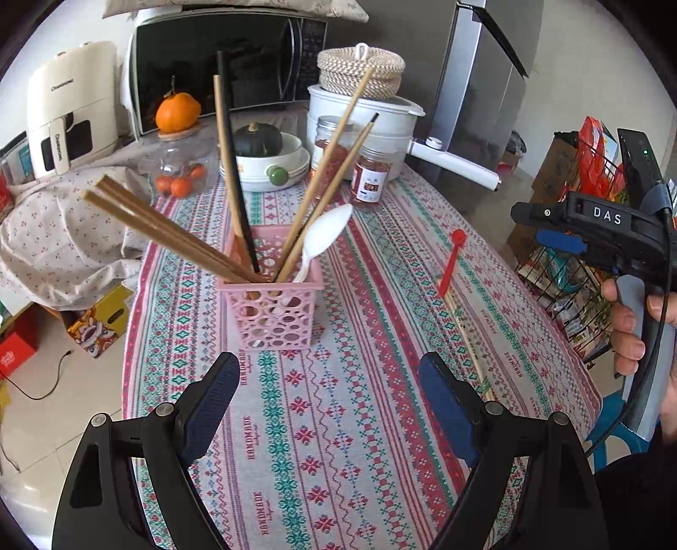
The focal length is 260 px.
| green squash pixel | (258, 141) |
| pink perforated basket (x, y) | (271, 311) |
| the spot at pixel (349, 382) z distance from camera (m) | 0.242 |
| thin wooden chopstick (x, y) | (466, 339) |
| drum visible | no |
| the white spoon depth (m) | 0.193 |
